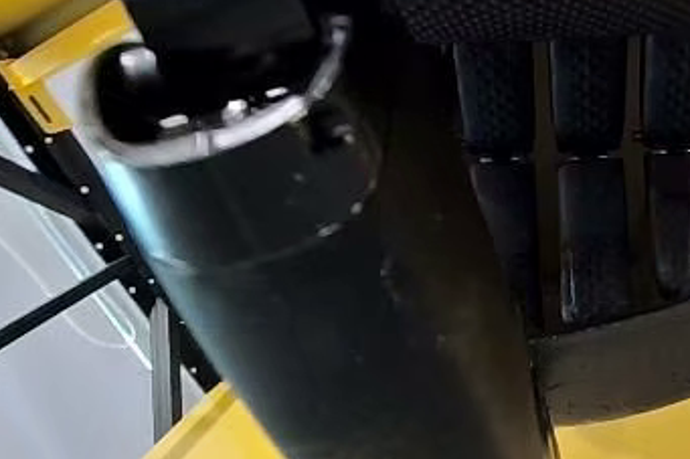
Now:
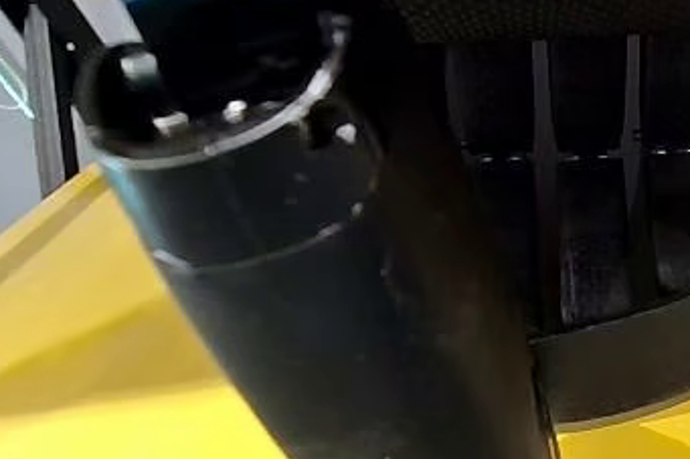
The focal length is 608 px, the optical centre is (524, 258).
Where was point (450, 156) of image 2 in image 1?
on the gripper
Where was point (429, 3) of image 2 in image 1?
on the gripper
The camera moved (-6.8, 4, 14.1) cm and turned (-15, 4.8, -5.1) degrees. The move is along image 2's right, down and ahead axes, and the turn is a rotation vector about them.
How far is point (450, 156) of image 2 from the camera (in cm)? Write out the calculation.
In image 1: it moves with the camera, so can't triangulate
Estimated depth ≈ 7.1 cm
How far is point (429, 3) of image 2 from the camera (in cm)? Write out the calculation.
In image 1: it moves with the camera, so can't triangulate
Estimated depth ≈ 5.8 cm
